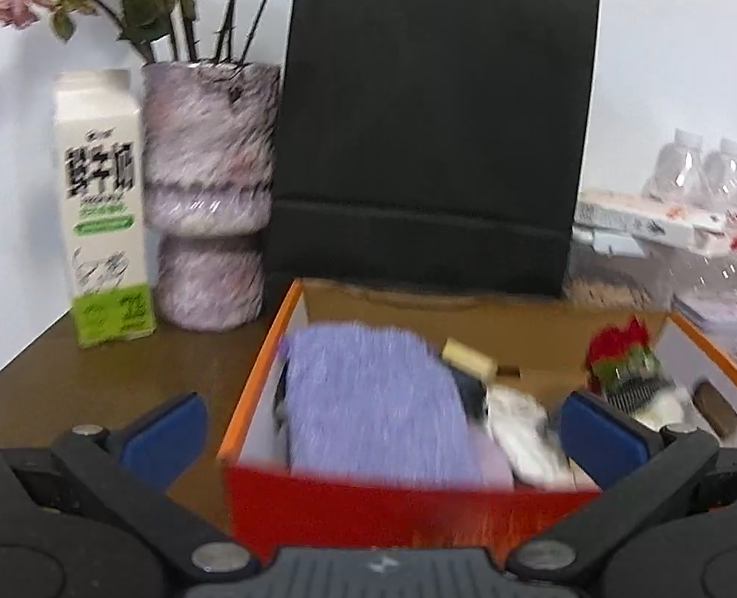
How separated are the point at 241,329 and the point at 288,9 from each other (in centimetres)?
31.6

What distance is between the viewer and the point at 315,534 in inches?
9.66

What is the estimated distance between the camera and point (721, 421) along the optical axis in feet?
1.101

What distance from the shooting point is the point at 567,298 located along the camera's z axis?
0.480m

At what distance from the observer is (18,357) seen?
0.411 metres

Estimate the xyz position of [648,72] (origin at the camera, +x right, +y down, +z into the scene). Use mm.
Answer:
(295, -235, 495)

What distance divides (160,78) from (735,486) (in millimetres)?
454

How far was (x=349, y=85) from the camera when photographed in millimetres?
419

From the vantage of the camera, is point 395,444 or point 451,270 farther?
point 451,270

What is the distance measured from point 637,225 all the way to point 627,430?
1.268ft

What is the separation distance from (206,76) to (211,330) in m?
0.227

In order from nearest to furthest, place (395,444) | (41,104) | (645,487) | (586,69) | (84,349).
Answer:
(645,487) → (395,444) → (586,69) → (84,349) → (41,104)

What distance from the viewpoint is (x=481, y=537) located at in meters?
0.243

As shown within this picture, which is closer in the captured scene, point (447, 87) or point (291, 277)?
point (447, 87)

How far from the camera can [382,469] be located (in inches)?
10.25

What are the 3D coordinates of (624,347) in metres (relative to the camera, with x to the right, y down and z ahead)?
(0.168, 0.034, 0.337)

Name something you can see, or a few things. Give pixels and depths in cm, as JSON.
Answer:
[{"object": "black paper bag", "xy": [433, 136], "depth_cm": 43.0}, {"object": "milk carton", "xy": [102, 210], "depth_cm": 41.6}, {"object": "red flower", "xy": [619, 343], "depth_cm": 33.8}, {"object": "brown table", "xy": [16, 389], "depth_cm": 37.0}, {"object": "purple knitted cloth", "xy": [380, 402], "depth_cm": 29.2}]

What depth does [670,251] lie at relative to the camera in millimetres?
439
